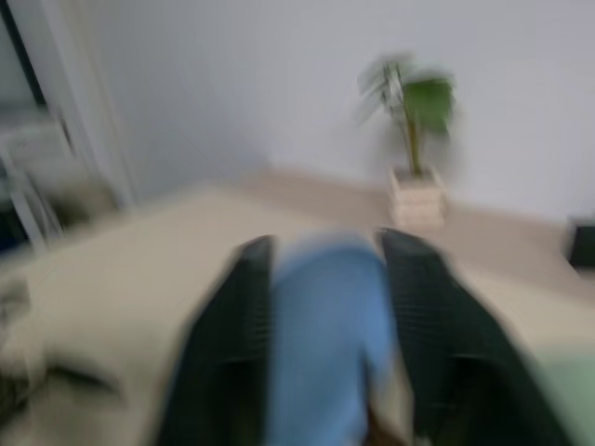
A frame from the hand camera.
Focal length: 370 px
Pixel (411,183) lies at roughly 646 millimeters from the camera.
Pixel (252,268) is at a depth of 79 millimeters.
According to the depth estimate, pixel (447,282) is 73 millimeters from the camera.
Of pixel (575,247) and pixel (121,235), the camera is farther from pixel (121,235).
